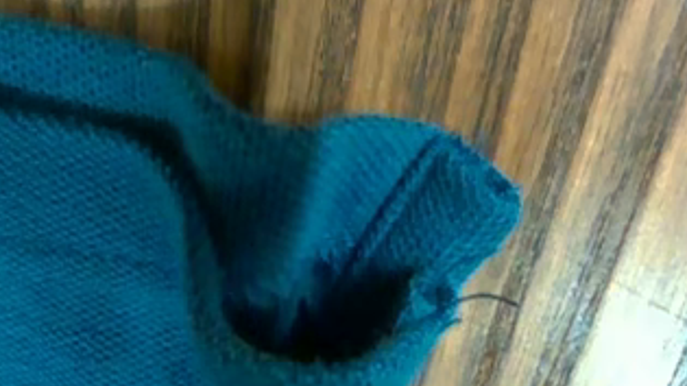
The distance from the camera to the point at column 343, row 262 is 81 mm.
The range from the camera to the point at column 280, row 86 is 76 mm.
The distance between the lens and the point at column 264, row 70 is 75 mm.
